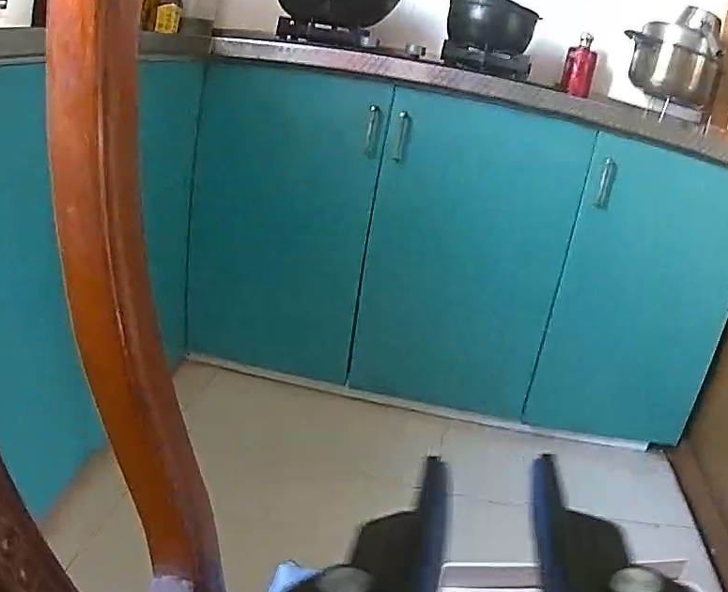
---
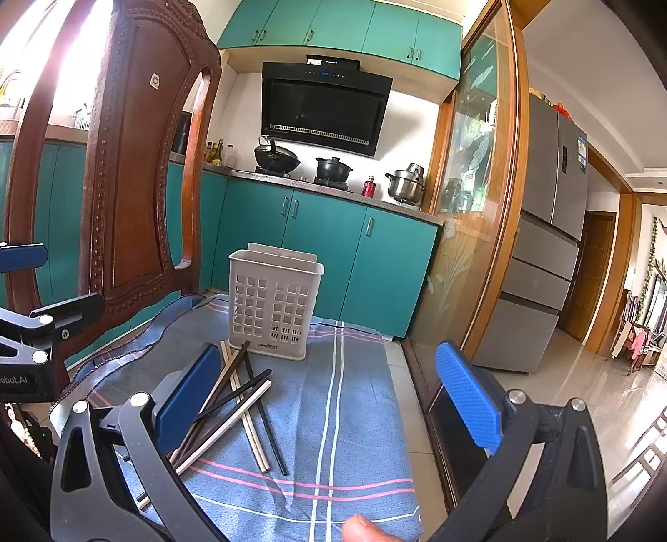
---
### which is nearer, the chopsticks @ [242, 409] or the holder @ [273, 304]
chopsticks

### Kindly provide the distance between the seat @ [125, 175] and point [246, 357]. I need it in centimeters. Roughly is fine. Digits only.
32

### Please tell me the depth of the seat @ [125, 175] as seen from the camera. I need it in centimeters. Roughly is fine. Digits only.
24

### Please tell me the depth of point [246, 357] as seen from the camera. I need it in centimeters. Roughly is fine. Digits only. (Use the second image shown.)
36

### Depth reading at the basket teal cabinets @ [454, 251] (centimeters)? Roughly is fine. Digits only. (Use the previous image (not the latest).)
120

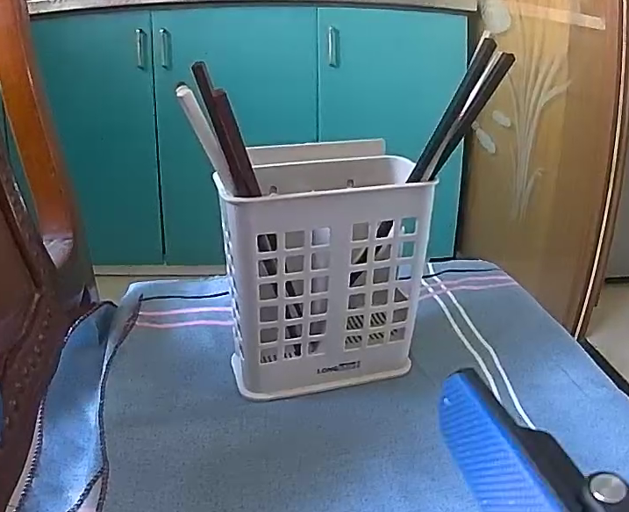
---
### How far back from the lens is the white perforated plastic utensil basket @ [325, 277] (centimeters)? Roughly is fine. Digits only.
34

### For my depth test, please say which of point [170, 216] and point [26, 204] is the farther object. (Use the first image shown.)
point [170, 216]

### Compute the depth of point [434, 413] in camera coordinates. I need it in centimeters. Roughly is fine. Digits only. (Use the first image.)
136

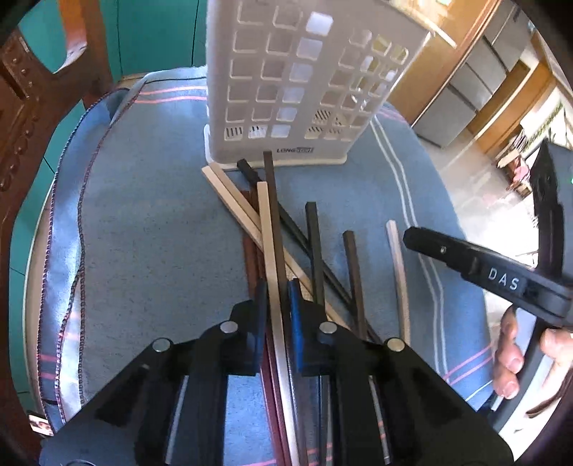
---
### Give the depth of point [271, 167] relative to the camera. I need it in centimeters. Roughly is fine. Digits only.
16

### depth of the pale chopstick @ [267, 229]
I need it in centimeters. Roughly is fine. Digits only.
14

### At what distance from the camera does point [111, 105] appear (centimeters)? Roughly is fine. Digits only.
16

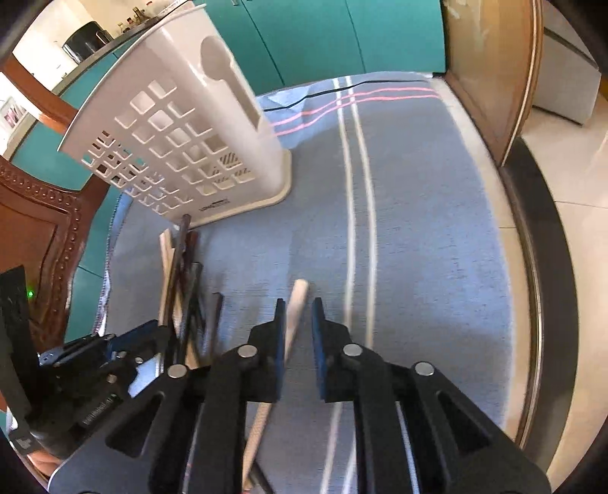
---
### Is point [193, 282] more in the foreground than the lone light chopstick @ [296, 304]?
No

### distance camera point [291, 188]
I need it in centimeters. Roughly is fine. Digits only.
18

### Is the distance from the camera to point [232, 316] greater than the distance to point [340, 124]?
No

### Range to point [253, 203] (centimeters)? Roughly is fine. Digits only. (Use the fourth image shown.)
15

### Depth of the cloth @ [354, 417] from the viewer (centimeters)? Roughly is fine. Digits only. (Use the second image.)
28

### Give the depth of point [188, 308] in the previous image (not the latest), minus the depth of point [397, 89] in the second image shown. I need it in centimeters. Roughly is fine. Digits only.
-147

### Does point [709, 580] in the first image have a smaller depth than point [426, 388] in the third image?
No

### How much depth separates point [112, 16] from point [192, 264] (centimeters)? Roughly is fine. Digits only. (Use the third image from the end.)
30

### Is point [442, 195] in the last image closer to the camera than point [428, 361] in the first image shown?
Yes

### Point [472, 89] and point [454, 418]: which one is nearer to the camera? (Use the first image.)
point [472, 89]

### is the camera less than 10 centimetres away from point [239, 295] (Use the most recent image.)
No

